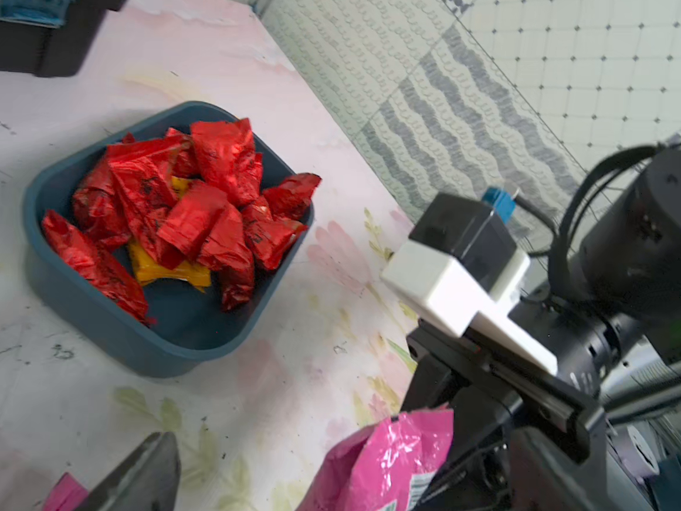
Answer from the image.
- How do I reposition the tool tip sideways and up or down so it's aimed at the pink packet at 379,467 (mm)? Just the number. Positive means right and down.
= [13, 45]
- How much does the wrist need to advance for the fingertips to be even with the pink packet at 379,467 (mm)? Just the number.
= 27
- By how much should the gripper move forward to bring its tips level with the blue storage box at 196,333 (mm)? Just the number.
= 193
